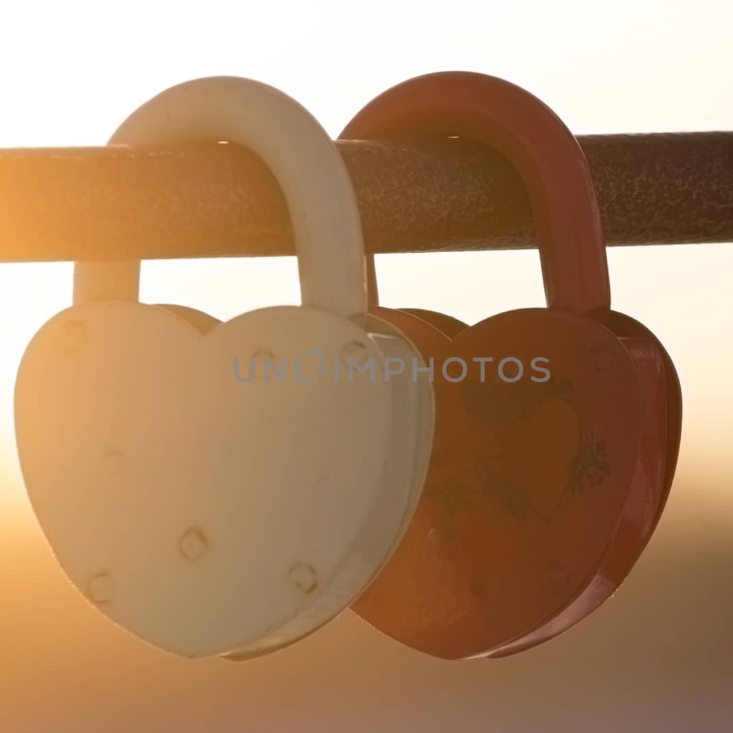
### What's the physical length of the red heart shaped padlock at x=526, y=411? A rough figure will do. Reply in plain English.
The longest visible dimension of the red heart shaped padlock at x=526, y=411 is 0.08 meters.

### Okay, and how long is the red padlock shackle at x=529, y=157? A rough figure will do. Reply in plain English.
Lengthwise, the red padlock shackle at x=529, y=157 comes in at around 0.04 meters.

### If you stretched a string from the red heart shaped padlock at x=526, y=411 straight to the white padlock shackle at x=286, y=161, how long would it be? A rough figure will do. Reply in plain English.
The direct distance between the red heart shaped padlock at x=526, y=411 and the white padlock shackle at x=286, y=161 works out to 0.05 meters.

### How broad is the white padlock shackle at x=286, y=161? A rough figure will do. Reply in plain English.
From the image, the width of the white padlock shackle at x=286, y=161 is estimated at 0.04 meters.

### Give the depth of the white padlock shackle at x=286, y=161 relative to the camera. A rough figure will do. Reply in plain English.
From the lens, the white padlock shackle at x=286, y=161 is about 0.22 meters away.

### Tell me how wide the heart shaped padlock at x=226, y=415 is. A rough figure will do. Reply in plain English.
To grasp the heart shaped padlock at x=226, y=415, the gripper must open about 0.05 meters.

### Between the heart shaped padlock at x=226, y=415 and the red padlock shackle at x=529, y=157, how far is it? A rough figure will do. Reply in plain English.
A straight line from the red padlock shackle at x=529, y=157 to the heart shaped padlock at x=226, y=415 would be 0.06 meters long.

